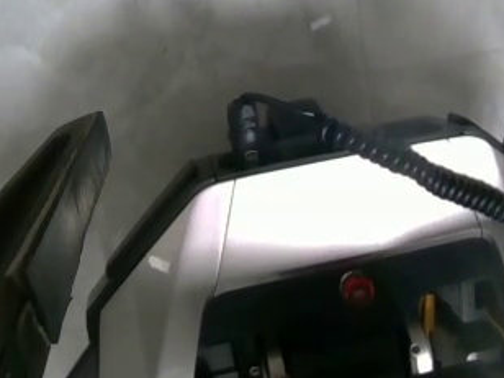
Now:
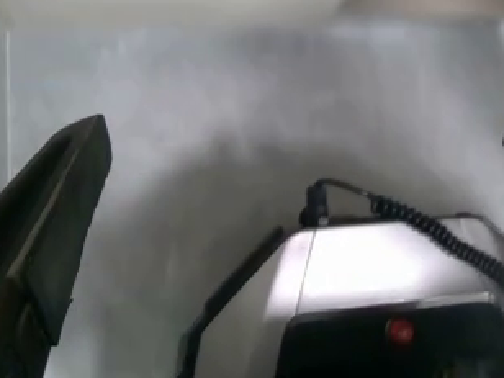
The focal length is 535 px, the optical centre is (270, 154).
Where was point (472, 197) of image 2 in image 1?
[484, 72]
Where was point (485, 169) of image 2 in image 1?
out of view
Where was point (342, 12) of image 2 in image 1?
out of view
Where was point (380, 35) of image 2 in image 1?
out of view
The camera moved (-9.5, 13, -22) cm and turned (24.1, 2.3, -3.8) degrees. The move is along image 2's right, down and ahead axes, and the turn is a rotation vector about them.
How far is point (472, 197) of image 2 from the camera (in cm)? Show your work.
Same point in image 1: (484, 72)
Lens distortion: small
Corrected for the turn = (484, 72) rotated by (-24.1, -2.3, 3.8) degrees = (463, 315)
Disparity in y = 315 − 197 = 118 px
Pixels from centre = 315 − 154 = 161 px
Depth = (focal length × move down − pixels from centre × move ahead) / disparity = (535 × 13 − 161 × (-22)) / 118 = (6955 − (-3542)) / 118 = 10497 / 118 = 89.0 cm
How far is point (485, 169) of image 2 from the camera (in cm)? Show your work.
Same point in image 1: out of view, so can't triangulate
Estimated depth ≈ 90.4 cm
